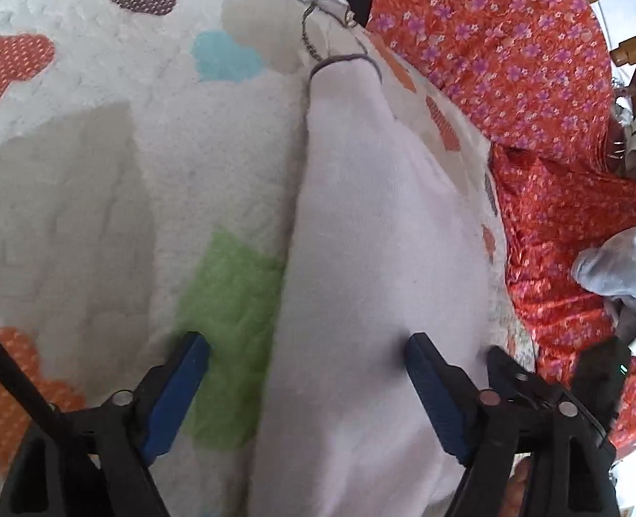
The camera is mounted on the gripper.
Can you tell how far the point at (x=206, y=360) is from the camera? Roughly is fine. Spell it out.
Eleven centimetres.
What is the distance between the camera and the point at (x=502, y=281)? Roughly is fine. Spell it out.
Forty-two centimetres.
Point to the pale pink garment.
(x=375, y=270)
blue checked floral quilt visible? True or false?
False.
